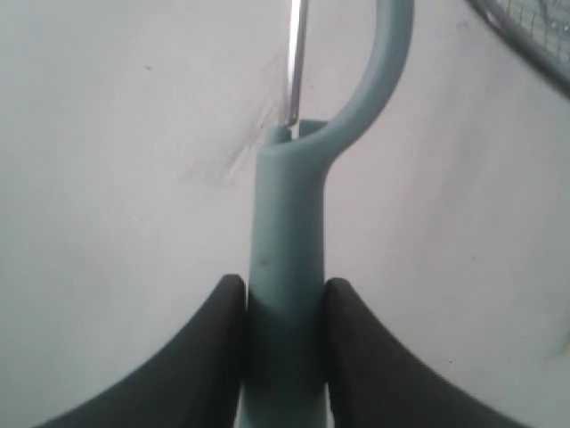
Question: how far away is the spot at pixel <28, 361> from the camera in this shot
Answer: 24.7cm

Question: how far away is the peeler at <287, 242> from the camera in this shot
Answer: 10.8cm

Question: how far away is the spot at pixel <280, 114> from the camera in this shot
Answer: 21.6cm

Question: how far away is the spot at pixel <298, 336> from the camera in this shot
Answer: 9.5cm

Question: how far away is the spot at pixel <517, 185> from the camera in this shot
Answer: 20.4cm

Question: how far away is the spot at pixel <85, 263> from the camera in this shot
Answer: 23.7cm

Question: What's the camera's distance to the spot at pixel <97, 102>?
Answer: 22.8cm

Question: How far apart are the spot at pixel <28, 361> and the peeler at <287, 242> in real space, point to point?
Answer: 21.5cm

